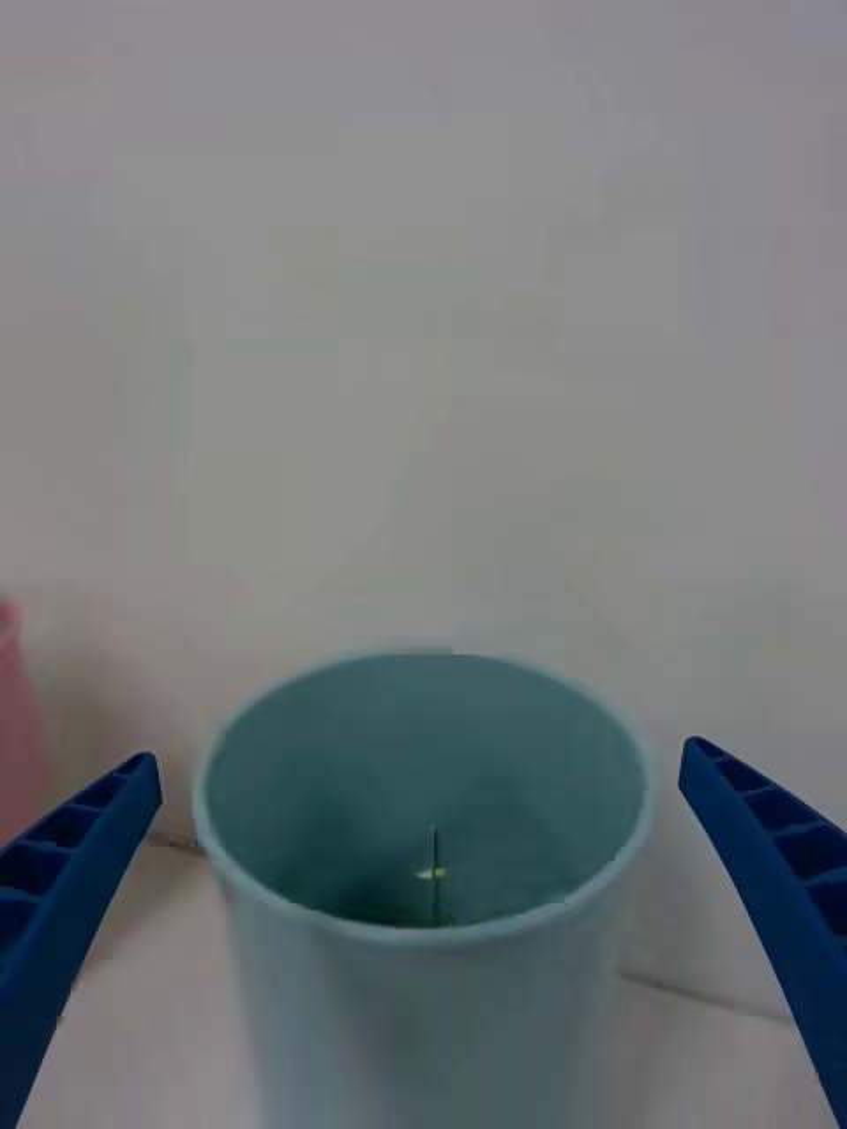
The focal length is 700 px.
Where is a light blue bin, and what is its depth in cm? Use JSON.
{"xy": [426, 988], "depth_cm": 19.2}
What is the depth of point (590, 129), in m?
0.28
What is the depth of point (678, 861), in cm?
37.2
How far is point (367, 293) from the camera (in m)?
0.33
